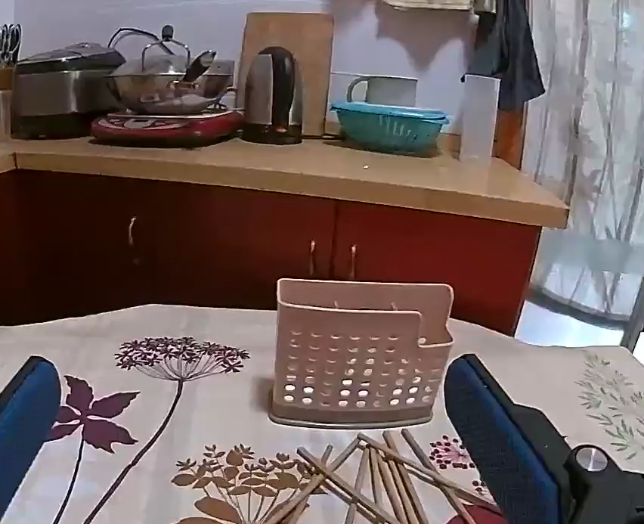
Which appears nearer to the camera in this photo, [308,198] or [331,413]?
[331,413]

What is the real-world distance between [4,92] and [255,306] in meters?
0.853

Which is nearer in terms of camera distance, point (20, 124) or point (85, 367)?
point (85, 367)

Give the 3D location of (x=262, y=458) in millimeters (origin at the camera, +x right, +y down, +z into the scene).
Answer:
(-52, 191, 422)

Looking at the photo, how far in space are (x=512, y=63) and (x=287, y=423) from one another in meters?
1.042

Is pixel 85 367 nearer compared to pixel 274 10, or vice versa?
pixel 85 367

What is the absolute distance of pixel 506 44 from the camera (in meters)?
1.050

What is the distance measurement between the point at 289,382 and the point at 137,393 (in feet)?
0.580

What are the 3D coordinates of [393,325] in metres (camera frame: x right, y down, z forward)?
(0.068, 0.060, 0.434)

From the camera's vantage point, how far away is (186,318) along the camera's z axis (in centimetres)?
68.4

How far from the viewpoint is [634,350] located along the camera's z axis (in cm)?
150.6

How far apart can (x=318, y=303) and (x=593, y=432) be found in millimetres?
381

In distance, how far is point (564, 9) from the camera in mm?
1245

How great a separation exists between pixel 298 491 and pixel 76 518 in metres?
0.198

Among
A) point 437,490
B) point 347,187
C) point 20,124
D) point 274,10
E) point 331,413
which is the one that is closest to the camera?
point 437,490

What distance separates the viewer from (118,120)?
94.0 cm

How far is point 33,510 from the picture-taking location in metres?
0.302

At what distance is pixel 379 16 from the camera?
3.810 ft

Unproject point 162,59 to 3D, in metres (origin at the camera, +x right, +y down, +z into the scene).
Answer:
(-0.340, -0.442, 0.904)

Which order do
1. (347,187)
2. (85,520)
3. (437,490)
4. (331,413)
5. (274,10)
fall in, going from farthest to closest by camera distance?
1. (274,10)
2. (347,187)
3. (331,413)
4. (437,490)
5. (85,520)

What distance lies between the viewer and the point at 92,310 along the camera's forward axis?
3.148 feet

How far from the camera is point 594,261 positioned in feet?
4.875

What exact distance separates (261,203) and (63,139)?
57.2 cm
